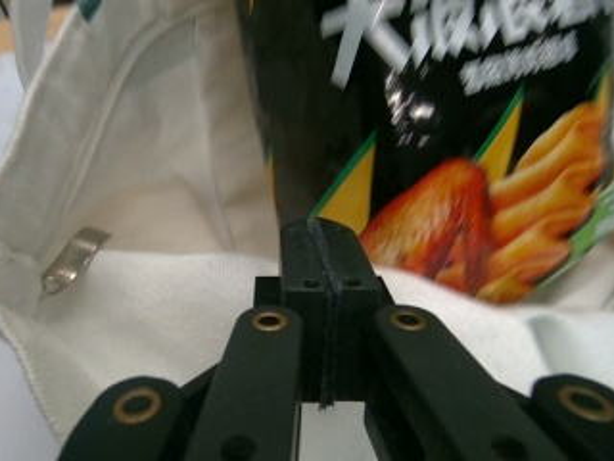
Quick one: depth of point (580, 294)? 7.7 inches
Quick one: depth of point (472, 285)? 6.0 inches
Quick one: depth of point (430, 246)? 5.7 inches
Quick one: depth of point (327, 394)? 3.3 inches
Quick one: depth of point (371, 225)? 5.6 inches
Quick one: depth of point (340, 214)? 5.6 inches
